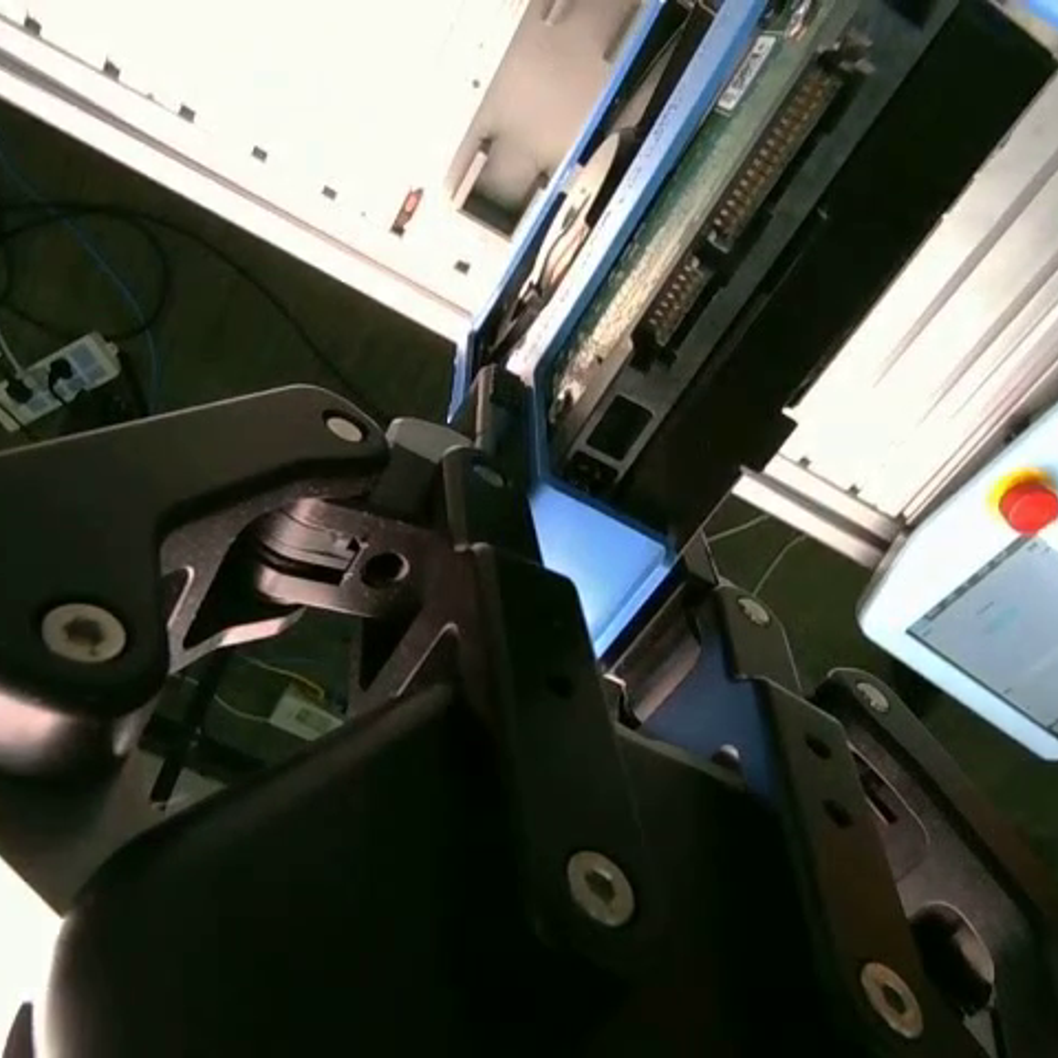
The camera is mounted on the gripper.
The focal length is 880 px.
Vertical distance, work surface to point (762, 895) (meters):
0.433
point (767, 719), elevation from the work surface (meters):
0.411
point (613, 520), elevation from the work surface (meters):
0.373
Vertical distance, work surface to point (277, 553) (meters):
0.397
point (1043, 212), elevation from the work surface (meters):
0.000
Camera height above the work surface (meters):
0.486
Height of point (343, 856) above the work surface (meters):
0.442
